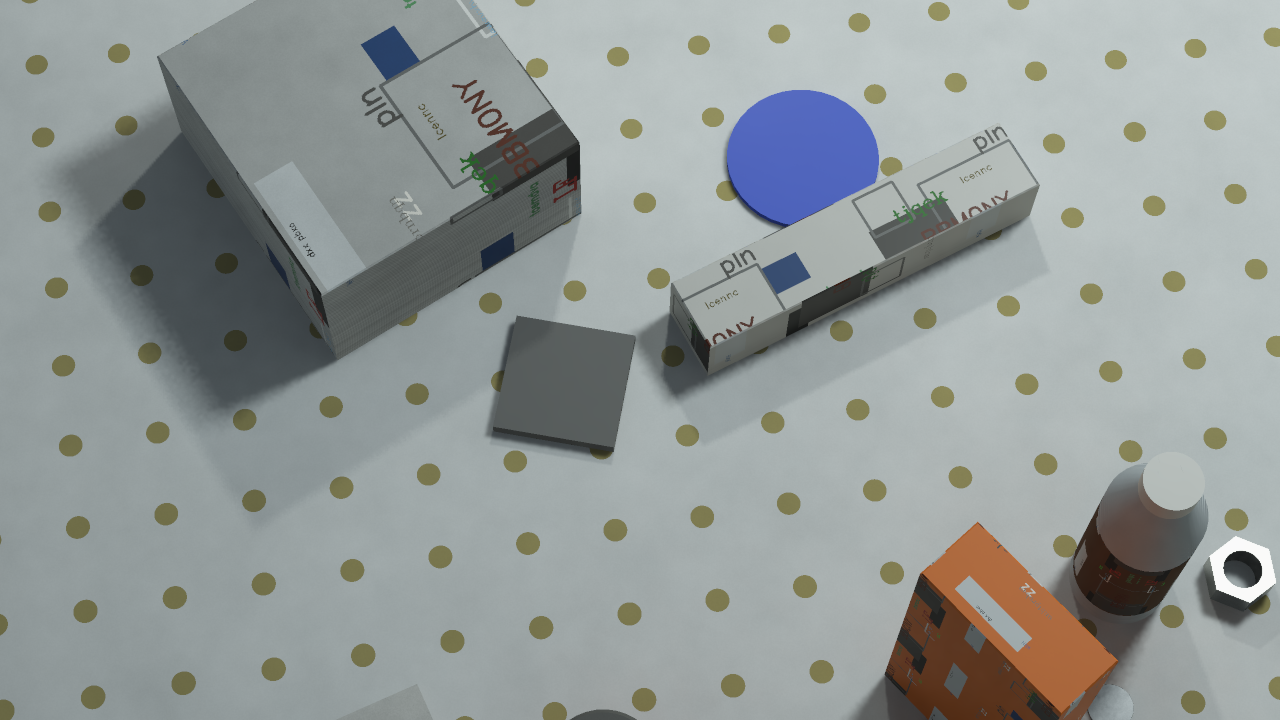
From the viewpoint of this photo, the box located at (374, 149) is 1.41 m away.
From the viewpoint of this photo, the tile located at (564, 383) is 1.45 m away.
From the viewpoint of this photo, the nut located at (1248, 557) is 1.41 m away.
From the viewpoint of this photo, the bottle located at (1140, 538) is 1.30 m away.
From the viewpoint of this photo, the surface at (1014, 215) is 1.48 m away.
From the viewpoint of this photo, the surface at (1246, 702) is 1.39 m away.
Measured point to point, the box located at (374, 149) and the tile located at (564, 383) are 0.16 m apart.
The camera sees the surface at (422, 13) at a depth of 1.44 m.
